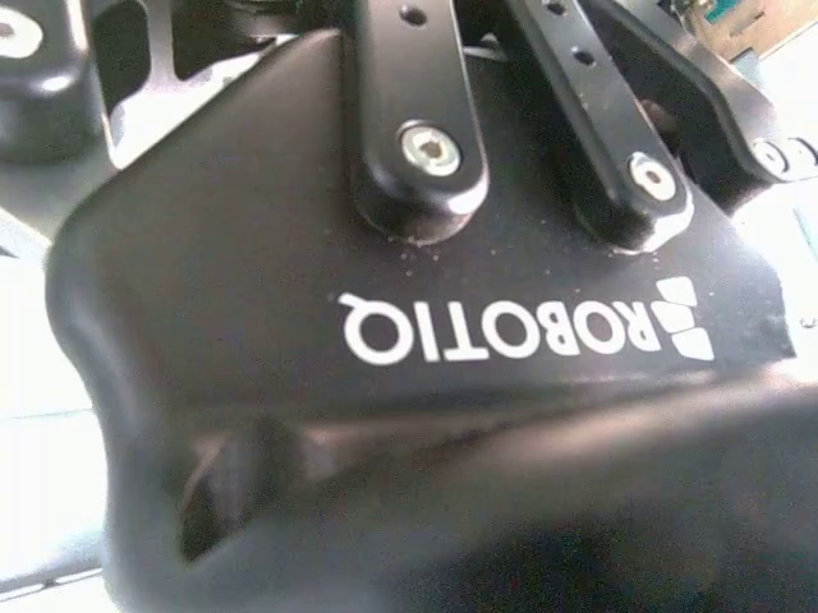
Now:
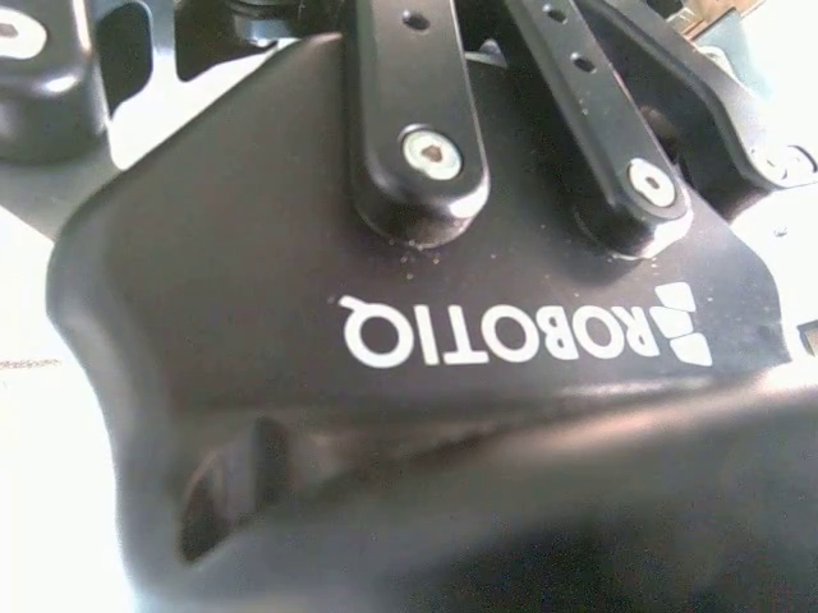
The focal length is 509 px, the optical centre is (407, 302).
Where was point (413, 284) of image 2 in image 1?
moved
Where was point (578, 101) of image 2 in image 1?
moved
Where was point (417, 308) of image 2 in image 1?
moved
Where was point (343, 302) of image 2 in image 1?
moved
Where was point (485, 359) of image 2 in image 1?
moved
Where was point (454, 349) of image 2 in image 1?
moved
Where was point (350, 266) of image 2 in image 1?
moved
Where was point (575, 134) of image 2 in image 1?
moved
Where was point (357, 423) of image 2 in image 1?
moved
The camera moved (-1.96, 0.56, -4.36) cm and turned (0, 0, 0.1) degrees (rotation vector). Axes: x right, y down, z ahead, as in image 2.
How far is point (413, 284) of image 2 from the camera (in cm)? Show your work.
Match in image 1: it moved, so can't triangulate
Estimated depth ~ 6.5 cm
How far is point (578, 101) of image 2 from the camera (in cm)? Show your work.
Match in image 1: it moved, so can't triangulate
Estimated depth ~ 7.9 cm
